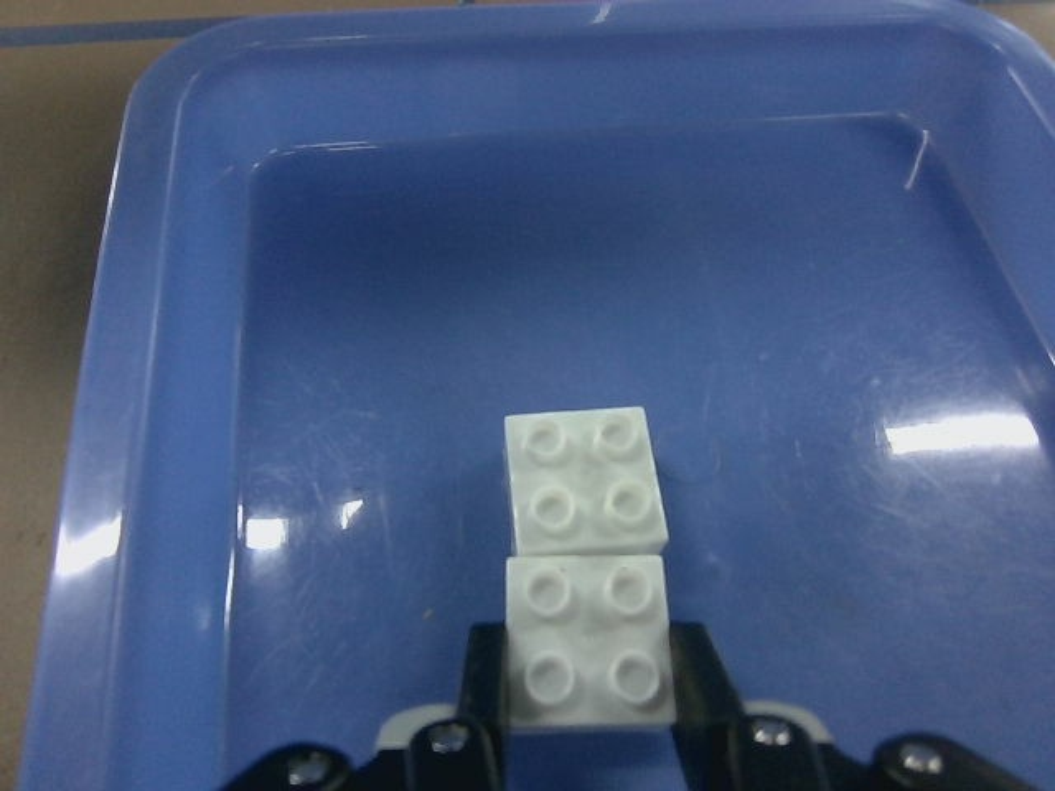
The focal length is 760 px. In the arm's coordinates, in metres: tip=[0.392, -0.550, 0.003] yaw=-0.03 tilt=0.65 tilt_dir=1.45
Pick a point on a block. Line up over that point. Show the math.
Block: pixel (584, 486)
Where the gripper would land: (588, 676)
Offset right in the picture ≈ -0.002 m
Offset up in the picture ≈ 0.034 m
Picture right, in the arm's axes = (cos(yaw), sin(yaw)) = (cos(-0.03), sin(-0.03)) = (1.000, -0.030)
Picture up, in the arm's axes = (-sin(yaw), cos(yaw)) = (0.030, 1.000)
Move = offset right × picture right + offset up × picture up = -0.002 × (1.000, -0.030) + 0.034 × (0.030, 1.000) = (-0.001, 0.034) m
Target = tip + move = (0.392, -0.550) + (-0.001, 0.034) = (0.391, -0.516) m
Distance to move = √((-0.001)² + 0.034²) = 0.034 m
Lined up already (within 0.02 m)? 0.034 ≥ 0.02, so no
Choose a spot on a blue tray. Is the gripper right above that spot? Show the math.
Blue tray: pixel (752, 221)
Where the gripper would land: (588, 676)
Offset right in the picture ≈ 0.056 m
Offset up in the picture ≈ 0.130 m
Picture right, in the arm's axes = (cos(yaw), sin(yaw)) = (cos(-0.03), sin(-0.03)) = (1.000, -0.030)
Picture up, in the arm's axes = (-sin(yaw), cos(yaw)) = (0.030, 1.000)
Move = offset right × picture right + offset up × picture up = 0.056 × (1.000, -0.030) + 0.130 × (0.030, 1.000) = (0.060, 0.128) m
Target = tip + move = (0.392, -0.550) + (0.060, 0.128) = (0.452, -0.422) m
Distance to move = √(0.060² + 0.128²) = 0.141 m
Lined up (within 0.02 m)? 0.141 ≥ 0.02, so no
